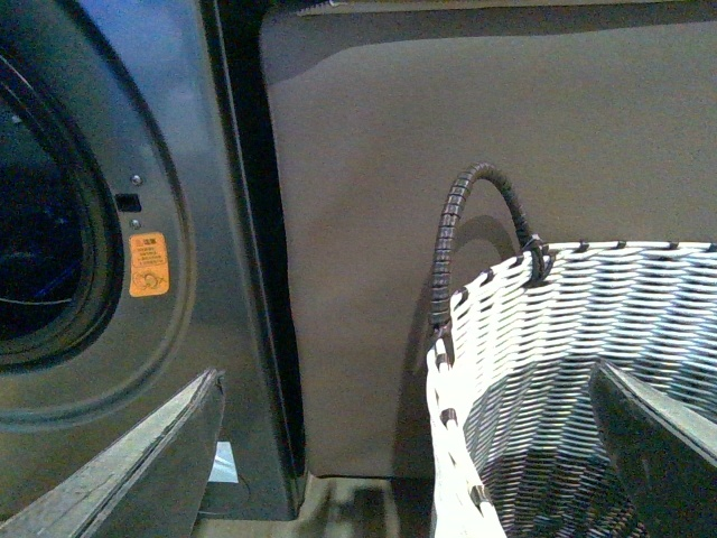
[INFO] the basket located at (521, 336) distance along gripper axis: 227 mm
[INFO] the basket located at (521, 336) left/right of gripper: right
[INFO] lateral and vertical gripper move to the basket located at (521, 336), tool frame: right by 130 mm, then down by 166 mm
